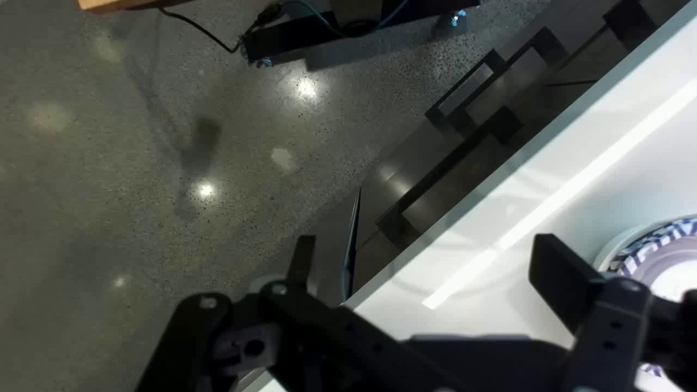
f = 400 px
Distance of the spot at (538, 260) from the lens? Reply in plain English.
0.15 metres.
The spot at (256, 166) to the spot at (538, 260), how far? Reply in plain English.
That's roughly 1.22 metres.
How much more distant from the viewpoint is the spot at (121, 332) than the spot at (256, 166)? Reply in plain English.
Roughly 0.20 metres farther from the camera.
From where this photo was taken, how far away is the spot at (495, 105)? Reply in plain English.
0.64 metres, roughly.
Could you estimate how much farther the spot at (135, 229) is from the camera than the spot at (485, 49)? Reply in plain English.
0.22 metres farther.
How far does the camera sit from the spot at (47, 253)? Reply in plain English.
It's 1.44 metres away.
